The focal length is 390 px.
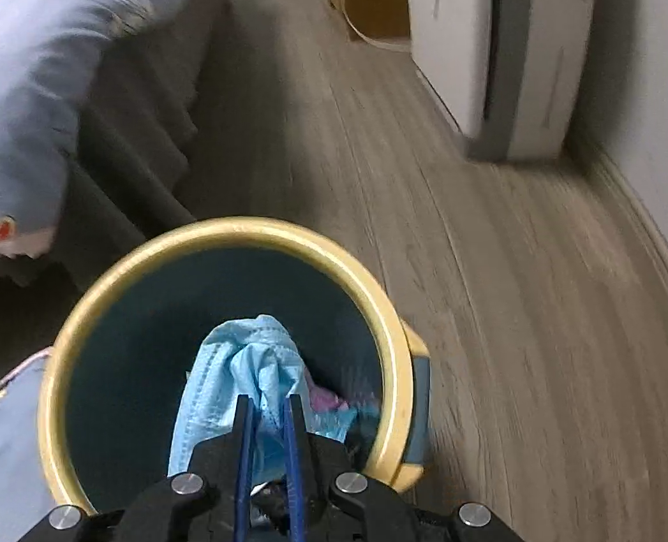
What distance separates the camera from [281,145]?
2.607 ft

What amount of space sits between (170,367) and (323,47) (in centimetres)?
111.4

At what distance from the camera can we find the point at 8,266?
406 millimetres

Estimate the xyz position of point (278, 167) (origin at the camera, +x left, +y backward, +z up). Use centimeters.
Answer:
(10.4, -75.2, 20.6)

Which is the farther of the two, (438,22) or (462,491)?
(438,22)

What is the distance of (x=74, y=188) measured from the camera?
34.3 centimetres

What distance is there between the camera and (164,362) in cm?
34.4

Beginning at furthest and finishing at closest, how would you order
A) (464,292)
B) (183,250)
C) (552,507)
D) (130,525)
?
1. (464,292)
2. (552,507)
3. (183,250)
4. (130,525)

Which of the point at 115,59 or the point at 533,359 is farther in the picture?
the point at 533,359

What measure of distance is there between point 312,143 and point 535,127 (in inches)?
17.97

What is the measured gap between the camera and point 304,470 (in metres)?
0.082

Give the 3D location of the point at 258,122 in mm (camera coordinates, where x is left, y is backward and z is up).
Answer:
(164, -862, 352)

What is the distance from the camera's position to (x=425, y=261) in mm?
594

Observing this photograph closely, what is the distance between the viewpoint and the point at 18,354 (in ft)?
1.771

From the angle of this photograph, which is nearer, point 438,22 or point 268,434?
point 268,434

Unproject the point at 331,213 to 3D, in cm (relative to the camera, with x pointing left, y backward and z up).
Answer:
(0.3, -66.4, 9.7)

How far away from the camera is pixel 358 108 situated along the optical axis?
0.859 meters

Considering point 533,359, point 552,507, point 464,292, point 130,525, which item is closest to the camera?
point 130,525

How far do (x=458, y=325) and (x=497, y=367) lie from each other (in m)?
0.081

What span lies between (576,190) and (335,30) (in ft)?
3.193

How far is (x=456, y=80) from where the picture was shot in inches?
26.10

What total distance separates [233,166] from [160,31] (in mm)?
319

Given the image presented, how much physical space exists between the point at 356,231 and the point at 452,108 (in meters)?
0.356
